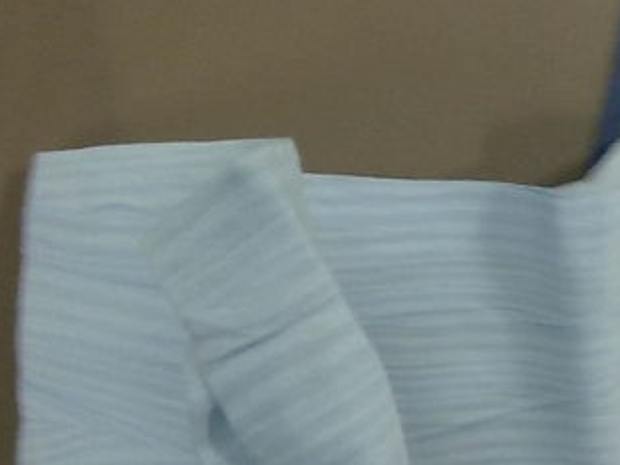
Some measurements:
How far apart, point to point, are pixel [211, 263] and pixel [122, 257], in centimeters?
2.6 centimeters
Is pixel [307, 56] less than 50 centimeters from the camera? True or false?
true
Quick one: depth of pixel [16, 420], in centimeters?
24.5 centimeters
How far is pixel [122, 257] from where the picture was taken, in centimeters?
24.2 centimeters
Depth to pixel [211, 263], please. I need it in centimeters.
23.0 centimeters
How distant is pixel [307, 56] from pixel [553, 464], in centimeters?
13.7 centimeters
